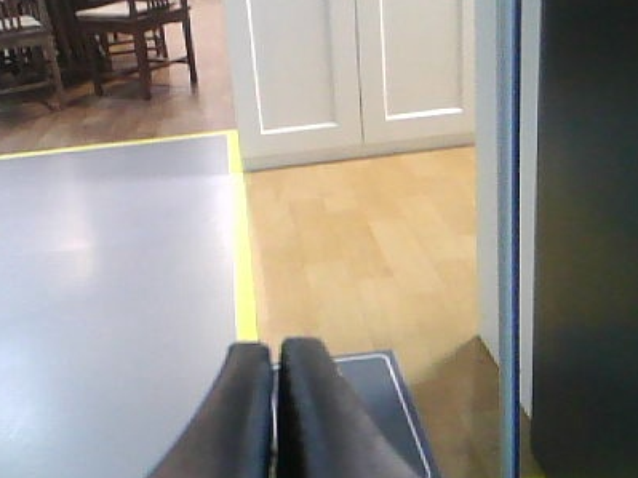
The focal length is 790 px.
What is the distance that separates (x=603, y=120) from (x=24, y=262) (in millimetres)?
1940

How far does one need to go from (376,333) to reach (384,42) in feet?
4.186

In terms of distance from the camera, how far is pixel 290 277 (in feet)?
7.195

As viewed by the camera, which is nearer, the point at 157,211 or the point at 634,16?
the point at 634,16

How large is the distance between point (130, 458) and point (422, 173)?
1.544 metres

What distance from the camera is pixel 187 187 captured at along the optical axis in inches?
112.40

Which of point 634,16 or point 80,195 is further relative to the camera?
point 80,195

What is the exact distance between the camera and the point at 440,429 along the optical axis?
5.188 feet

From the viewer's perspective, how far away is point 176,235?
250.0 centimetres

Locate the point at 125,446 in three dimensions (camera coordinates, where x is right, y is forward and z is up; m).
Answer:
(-0.394, 1.610, -0.422)

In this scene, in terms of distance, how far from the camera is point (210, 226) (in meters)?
2.535

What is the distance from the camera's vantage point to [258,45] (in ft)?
9.018

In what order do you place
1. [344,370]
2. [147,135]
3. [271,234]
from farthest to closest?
[147,135] > [271,234] > [344,370]

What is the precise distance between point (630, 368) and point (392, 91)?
1.999m

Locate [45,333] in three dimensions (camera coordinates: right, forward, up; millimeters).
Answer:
(-714, 2040, -247)

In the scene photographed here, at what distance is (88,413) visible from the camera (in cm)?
172.1

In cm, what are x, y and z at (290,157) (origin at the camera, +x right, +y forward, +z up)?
(-11.1, 295.1, 30.5)

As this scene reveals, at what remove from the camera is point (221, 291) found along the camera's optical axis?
84.18 inches

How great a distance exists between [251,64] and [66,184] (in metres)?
0.894

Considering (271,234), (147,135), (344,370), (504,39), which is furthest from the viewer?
(147,135)

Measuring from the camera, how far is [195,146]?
10.788 ft

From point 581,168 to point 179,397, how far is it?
1037mm

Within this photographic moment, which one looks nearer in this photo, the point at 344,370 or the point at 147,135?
the point at 344,370
